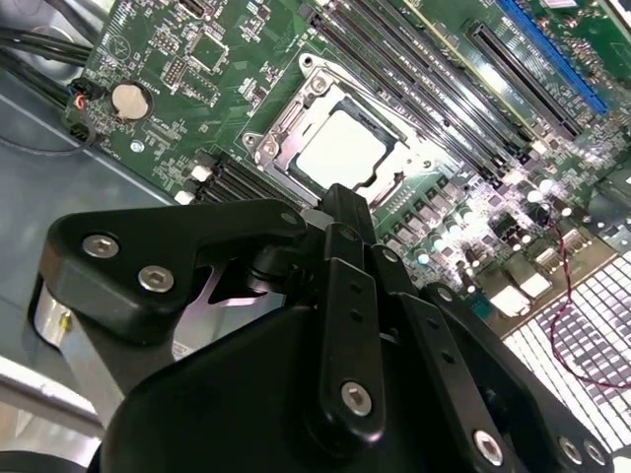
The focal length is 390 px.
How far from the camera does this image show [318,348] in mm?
72

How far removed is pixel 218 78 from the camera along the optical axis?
22.0cm

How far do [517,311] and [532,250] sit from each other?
1.71 inches

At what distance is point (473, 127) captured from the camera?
0.753ft

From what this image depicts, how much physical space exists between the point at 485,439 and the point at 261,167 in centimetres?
20.2

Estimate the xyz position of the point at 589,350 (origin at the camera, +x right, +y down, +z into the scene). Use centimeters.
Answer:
(15.4, 6.6, 21.6)

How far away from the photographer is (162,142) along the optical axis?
0.239 metres

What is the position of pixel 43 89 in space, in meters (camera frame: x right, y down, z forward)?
(-0.166, -0.089, 0.237)

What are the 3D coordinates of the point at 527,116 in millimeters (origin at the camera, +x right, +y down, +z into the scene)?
(125, -68, 227)

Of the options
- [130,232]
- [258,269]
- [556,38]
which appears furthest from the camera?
[556,38]

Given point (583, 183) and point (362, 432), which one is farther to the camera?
point (583, 183)

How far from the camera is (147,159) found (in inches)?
9.61

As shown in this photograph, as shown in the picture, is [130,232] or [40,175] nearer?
[130,232]

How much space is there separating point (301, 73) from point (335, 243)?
5.56 inches

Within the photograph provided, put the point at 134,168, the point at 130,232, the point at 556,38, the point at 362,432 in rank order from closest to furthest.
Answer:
1. the point at 362,432
2. the point at 130,232
3. the point at 556,38
4. the point at 134,168

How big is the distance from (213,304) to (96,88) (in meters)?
0.184

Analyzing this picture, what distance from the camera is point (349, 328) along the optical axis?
0.257 feet

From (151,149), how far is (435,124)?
0.567 feet

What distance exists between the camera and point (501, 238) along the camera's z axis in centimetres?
25.9

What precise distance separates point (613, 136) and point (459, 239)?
109 millimetres

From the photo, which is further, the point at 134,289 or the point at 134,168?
the point at 134,168

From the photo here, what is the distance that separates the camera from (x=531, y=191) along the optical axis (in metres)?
0.244

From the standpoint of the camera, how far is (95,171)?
22.8cm
